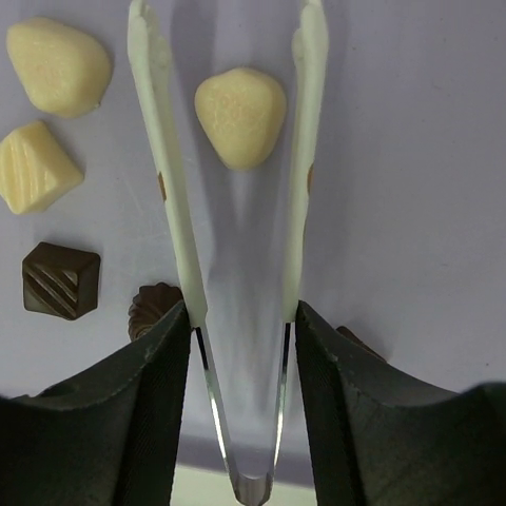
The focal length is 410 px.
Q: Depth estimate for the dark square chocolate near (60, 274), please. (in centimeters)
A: 15.8 centimeters.
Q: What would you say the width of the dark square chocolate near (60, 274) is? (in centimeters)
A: 2.9 centimeters.
